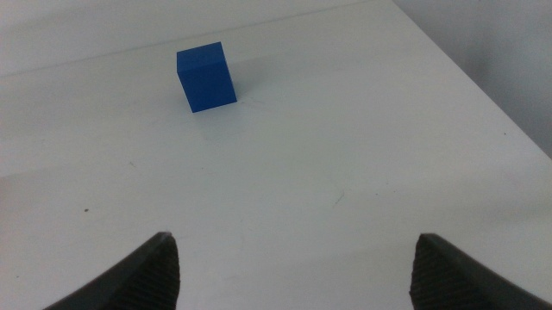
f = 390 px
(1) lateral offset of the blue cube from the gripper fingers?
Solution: Maybe 8.1 cm to the left.
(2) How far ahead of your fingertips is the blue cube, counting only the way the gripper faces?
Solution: 31.3 cm or so.
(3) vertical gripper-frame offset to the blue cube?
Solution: A correction of 0.9 cm up.
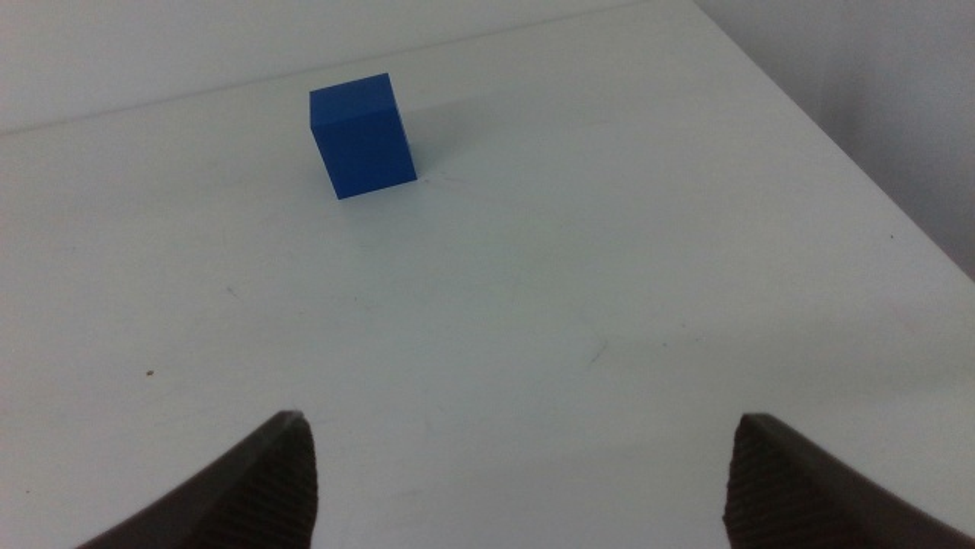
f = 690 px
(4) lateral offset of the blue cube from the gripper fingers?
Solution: Maybe 8.1 cm to the left.
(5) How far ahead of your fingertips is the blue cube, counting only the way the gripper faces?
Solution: 31.2 cm or so.
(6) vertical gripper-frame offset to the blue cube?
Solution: A correction of 0.9 cm up.
